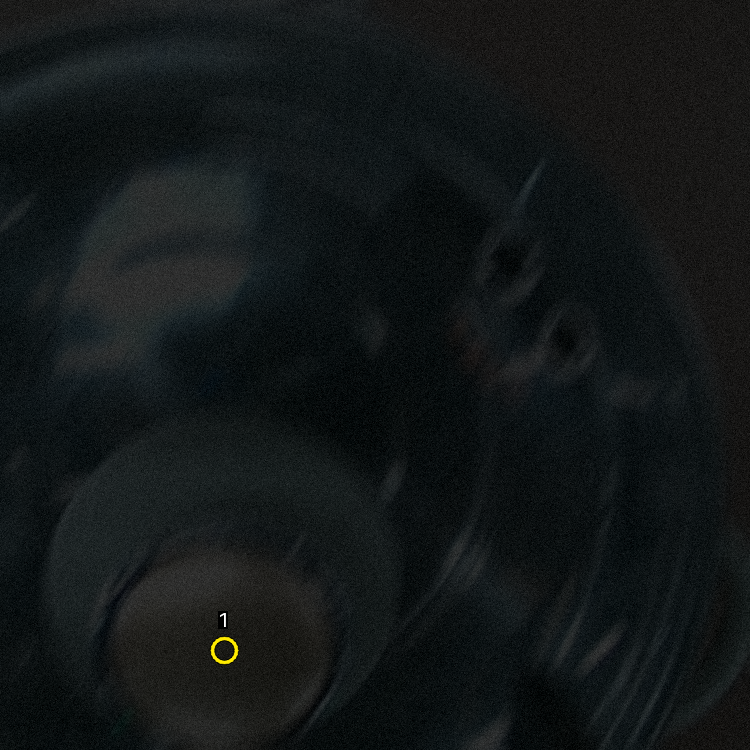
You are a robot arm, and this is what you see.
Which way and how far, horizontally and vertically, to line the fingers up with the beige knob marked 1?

0.004 m to the left, then 0.013 m up

